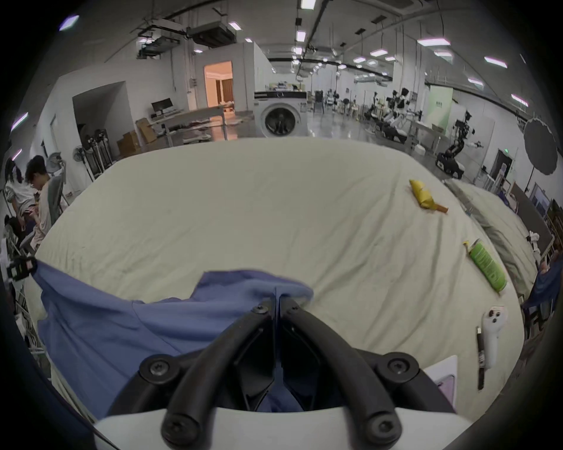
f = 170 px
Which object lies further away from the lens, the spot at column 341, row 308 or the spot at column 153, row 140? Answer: Farther: the spot at column 153, row 140
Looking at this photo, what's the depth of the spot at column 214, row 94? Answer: About 17.5 ft from the camera.
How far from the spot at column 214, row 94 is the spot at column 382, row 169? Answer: About 25.7 ft.
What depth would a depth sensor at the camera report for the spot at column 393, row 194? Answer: Roughly 1.3 ft.
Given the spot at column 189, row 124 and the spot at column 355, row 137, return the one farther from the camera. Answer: The spot at column 189, row 124 is farther.
